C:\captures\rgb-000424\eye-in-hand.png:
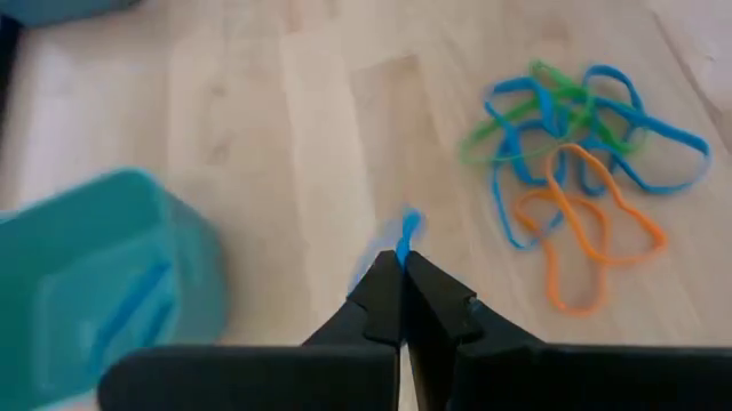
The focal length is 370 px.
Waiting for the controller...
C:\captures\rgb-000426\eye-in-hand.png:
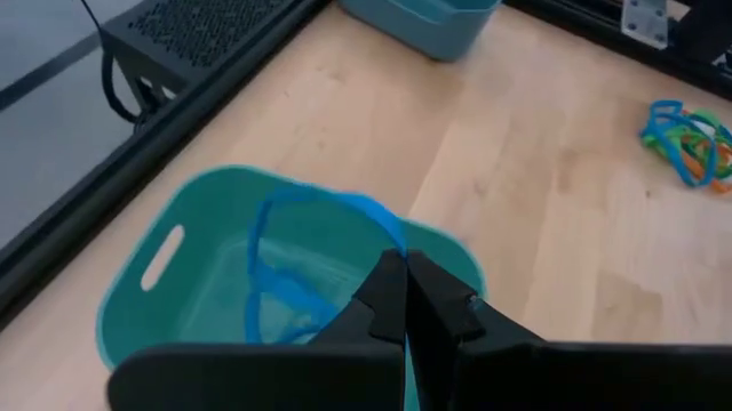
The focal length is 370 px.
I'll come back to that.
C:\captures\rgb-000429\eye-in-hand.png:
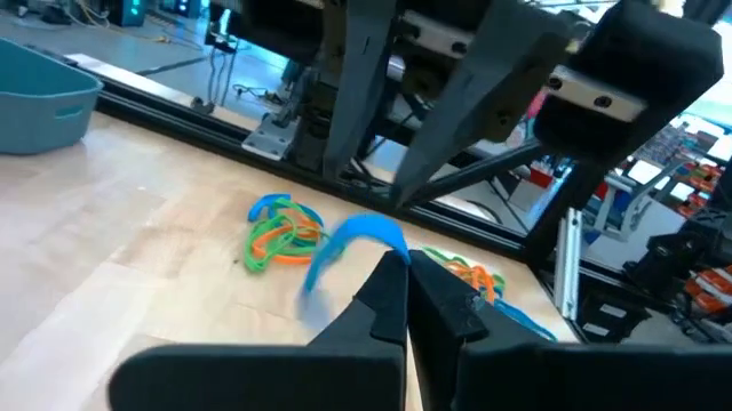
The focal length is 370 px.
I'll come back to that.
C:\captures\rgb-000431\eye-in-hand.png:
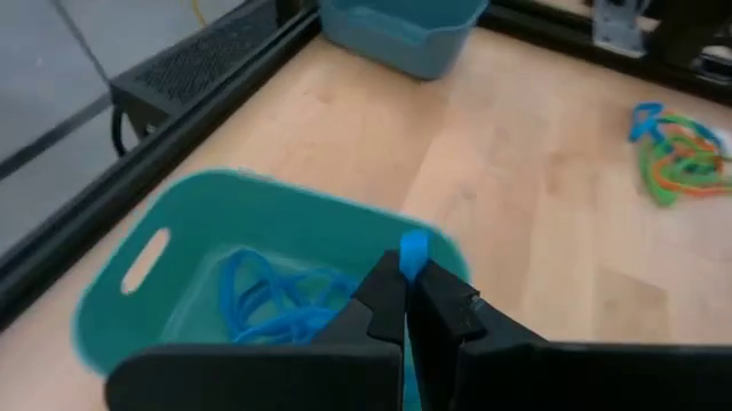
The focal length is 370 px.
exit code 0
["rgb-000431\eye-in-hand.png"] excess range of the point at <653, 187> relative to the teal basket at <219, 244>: 89 mm
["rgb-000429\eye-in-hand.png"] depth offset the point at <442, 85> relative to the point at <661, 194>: -2798 mm
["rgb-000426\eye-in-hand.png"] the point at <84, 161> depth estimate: 1168 mm
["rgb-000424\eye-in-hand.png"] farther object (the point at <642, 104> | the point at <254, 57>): the point at <254, 57>
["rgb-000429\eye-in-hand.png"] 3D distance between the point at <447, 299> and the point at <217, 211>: 333 mm
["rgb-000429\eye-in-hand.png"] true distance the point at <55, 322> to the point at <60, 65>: 291 mm
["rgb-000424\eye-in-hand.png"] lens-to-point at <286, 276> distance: 220 mm
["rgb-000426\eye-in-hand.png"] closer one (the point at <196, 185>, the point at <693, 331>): the point at <196, 185>
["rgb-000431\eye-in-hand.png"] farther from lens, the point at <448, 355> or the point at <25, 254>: the point at <25, 254>
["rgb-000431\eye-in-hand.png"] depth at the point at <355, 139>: 303 mm
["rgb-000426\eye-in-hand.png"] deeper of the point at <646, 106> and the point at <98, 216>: the point at <646, 106>
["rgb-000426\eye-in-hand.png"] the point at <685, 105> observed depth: 381 mm
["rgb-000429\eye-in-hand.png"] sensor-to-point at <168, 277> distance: 268 mm
